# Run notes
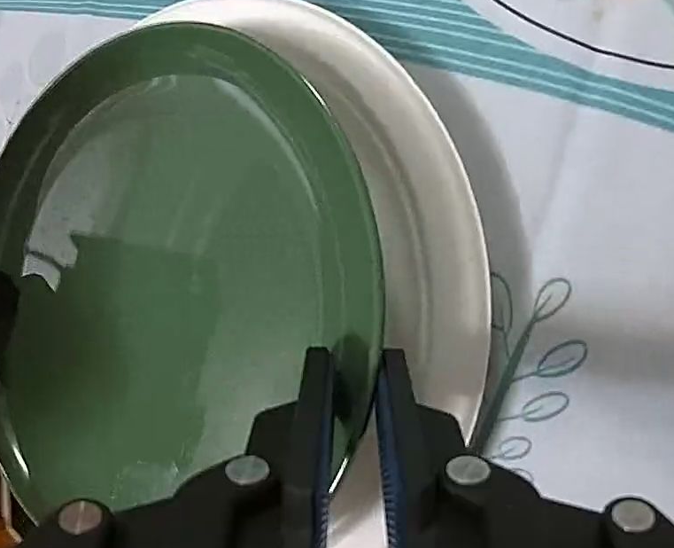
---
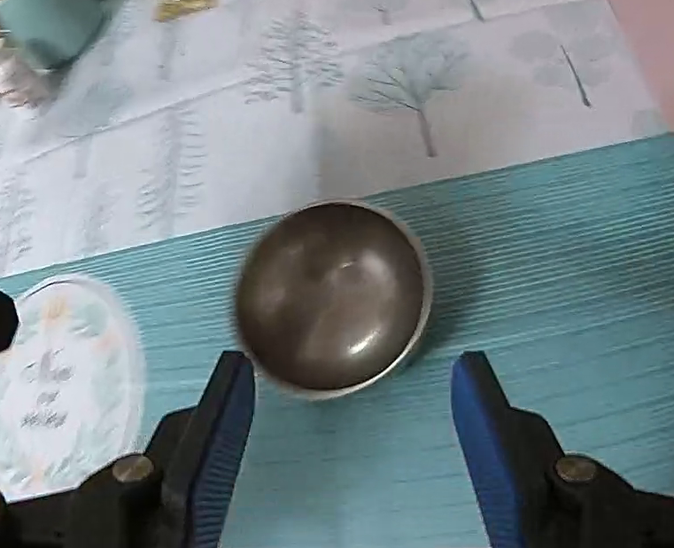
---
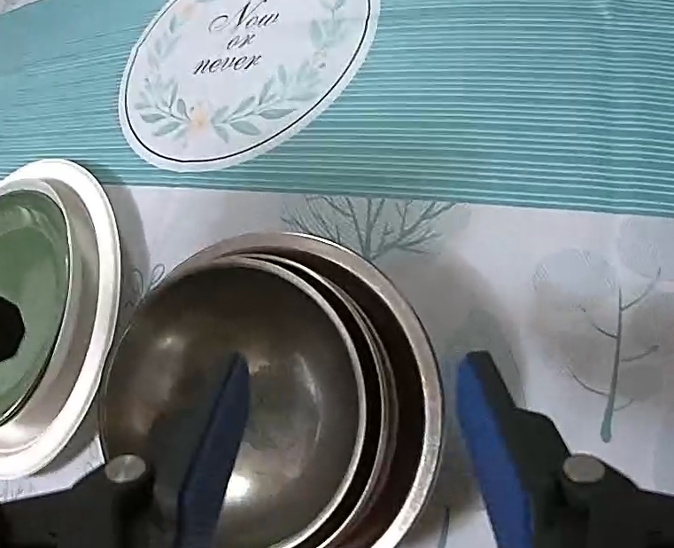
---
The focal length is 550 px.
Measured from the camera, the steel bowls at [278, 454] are 0.179 metres away.
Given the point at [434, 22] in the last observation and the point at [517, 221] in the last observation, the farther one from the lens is the point at [434, 22] in the last observation.
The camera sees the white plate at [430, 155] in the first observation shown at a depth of 0.147 metres.
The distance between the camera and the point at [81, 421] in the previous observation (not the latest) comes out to 0.368 metres.
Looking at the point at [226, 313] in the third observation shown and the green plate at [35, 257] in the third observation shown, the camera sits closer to the point at [226, 313] in the third observation shown.
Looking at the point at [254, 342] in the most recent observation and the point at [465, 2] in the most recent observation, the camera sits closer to the point at [254, 342] in the most recent observation.
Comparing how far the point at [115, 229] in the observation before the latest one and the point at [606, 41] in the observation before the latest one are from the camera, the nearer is the point at [606, 41] in the observation before the latest one.
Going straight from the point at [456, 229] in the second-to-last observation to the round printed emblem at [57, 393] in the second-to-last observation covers 0.327 metres.
